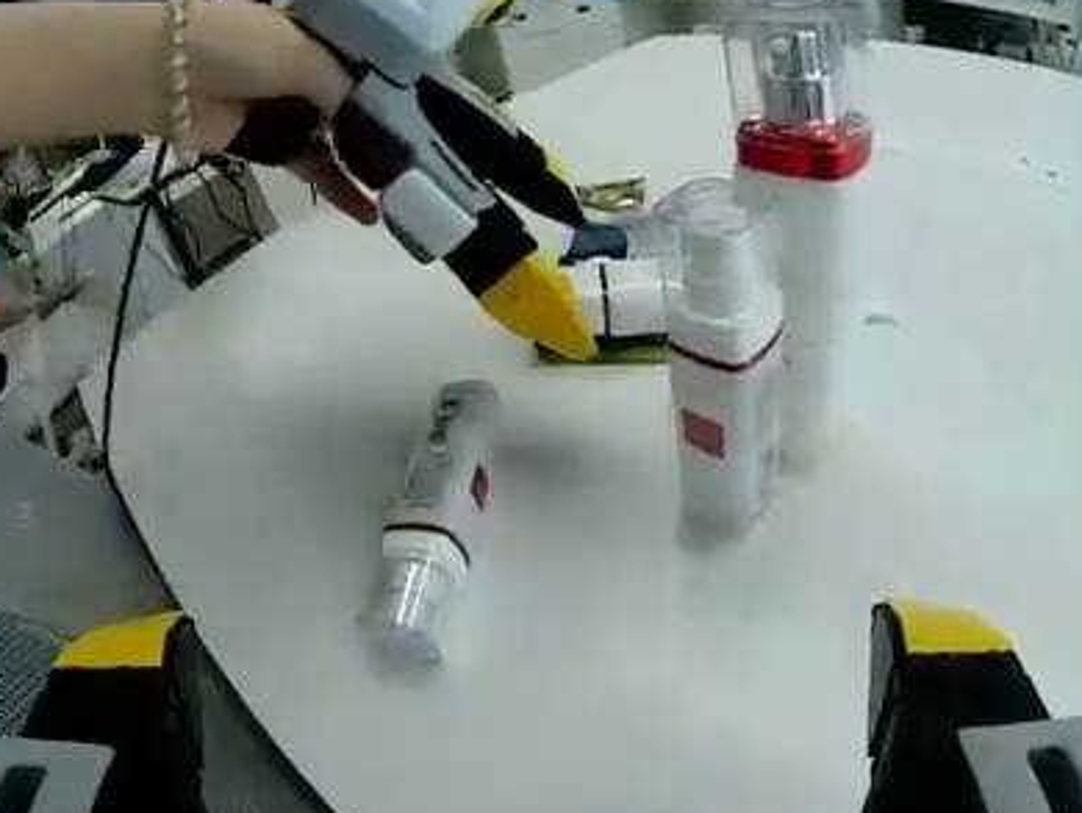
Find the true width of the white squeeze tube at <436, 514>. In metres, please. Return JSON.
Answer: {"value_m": 0.034}
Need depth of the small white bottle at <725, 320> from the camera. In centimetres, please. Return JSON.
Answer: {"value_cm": 14.5}
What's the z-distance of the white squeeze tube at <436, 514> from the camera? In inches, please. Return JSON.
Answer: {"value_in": 8.1}
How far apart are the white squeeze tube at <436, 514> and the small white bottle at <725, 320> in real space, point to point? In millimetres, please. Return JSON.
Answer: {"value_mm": 123}
